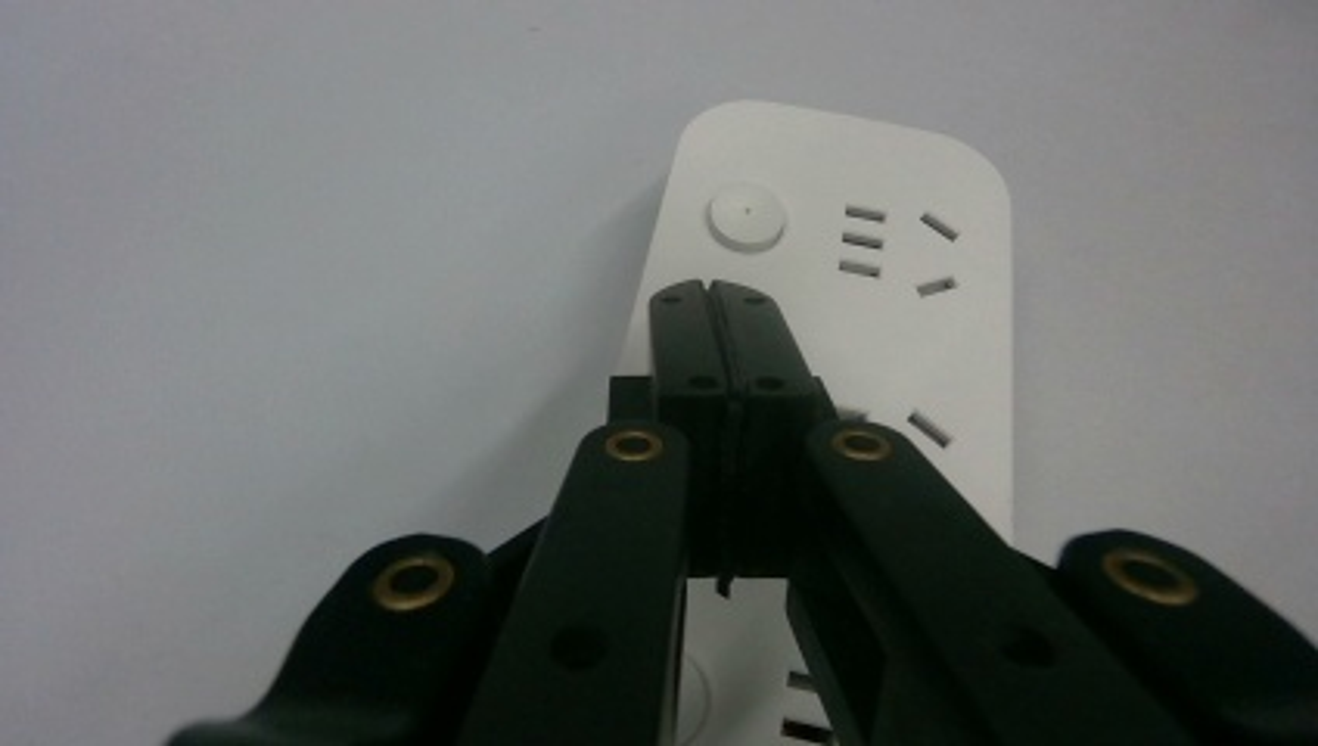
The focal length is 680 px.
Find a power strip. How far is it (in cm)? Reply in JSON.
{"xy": [840, 209], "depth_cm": 13.6}
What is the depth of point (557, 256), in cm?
16.5
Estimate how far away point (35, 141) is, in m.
0.179
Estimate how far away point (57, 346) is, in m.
0.153
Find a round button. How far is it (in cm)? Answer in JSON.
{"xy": [747, 216], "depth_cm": 13.3}
